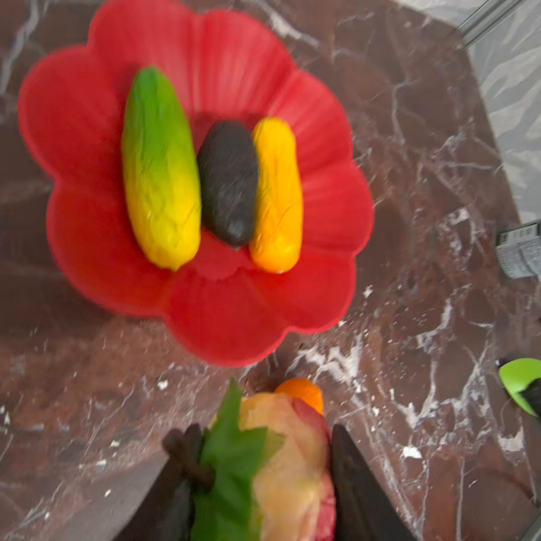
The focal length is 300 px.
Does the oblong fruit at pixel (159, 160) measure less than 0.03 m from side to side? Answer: No
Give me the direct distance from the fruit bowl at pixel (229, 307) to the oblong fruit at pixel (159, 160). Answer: 0.106 m
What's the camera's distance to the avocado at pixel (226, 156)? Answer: 0.217 m
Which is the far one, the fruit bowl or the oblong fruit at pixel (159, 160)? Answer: The fruit bowl
